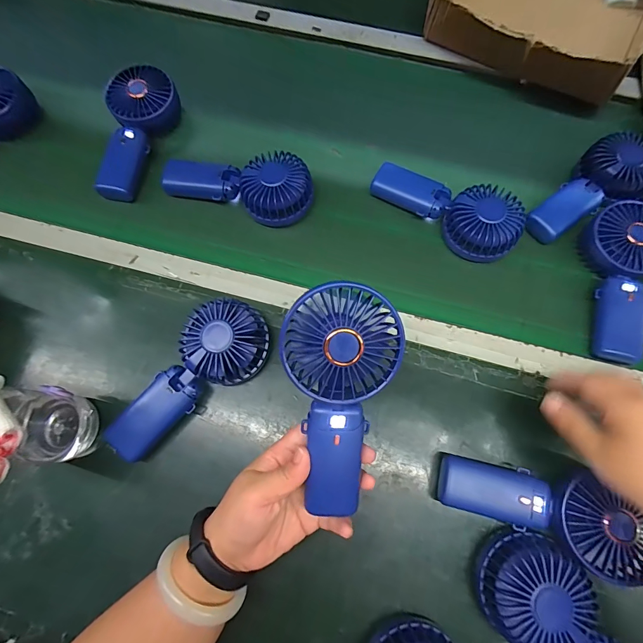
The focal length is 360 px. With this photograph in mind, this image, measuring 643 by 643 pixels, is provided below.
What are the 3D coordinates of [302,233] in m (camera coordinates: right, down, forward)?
(-0.025, -0.117, 0.473)

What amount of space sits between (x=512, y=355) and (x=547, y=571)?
0.643 feet

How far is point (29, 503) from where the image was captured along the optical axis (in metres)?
0.340

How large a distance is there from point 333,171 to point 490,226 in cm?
20.6

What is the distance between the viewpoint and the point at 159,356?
15.38 inches

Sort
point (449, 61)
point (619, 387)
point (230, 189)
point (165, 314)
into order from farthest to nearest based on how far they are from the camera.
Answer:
point (449, 61) > point (230, 189) > point (165, 314) > point (619, 387)

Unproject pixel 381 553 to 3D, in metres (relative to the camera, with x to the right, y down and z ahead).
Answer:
(0.056, 0.217, 0.334)

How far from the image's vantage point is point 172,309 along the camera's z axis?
39.7 cm

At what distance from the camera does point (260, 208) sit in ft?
1.373

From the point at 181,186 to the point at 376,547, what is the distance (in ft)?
1.471

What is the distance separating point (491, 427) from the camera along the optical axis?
365mm

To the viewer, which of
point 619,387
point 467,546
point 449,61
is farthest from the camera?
point 449,61

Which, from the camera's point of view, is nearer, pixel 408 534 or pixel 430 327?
pixel 408 534

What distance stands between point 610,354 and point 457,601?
294 millimetres

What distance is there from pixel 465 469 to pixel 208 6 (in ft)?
2.421

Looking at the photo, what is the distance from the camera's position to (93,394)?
0.377 m

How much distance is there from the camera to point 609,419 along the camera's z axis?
0.909ft

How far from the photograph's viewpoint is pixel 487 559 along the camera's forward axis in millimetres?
315

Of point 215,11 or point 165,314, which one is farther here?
point 215,11

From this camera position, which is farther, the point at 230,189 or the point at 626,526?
the point at 230,189

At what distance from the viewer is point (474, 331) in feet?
1.318

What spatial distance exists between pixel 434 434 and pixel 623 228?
1.022ft

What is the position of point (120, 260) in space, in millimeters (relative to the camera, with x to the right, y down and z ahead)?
(-231, -70, 412)
